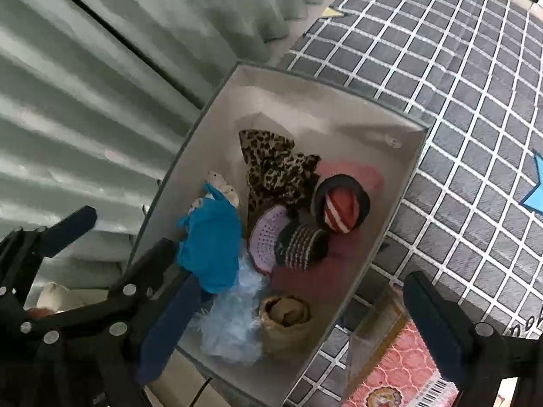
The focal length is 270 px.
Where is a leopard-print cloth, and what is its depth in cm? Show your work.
Pixel: (276, 166)
Edge pixels: (278, 134), (286, 206)
Size in the image = √((286 - 278)² + (206 - 134)²) = 72 px
Physical size ≈ 8.0 cm
Depth = focal length · physical size / size in the image = 270 · 8.0 / 72 = 30.0 cm
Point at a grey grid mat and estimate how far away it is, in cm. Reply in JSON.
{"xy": [493, 118], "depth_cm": 27.4}
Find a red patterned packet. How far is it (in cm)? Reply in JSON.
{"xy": [393, 375], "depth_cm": 12.5}
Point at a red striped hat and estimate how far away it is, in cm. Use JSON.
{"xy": [341, 205], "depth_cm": 24.0}
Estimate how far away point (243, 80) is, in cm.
27.4
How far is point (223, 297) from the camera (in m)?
0.233
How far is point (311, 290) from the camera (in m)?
0.266
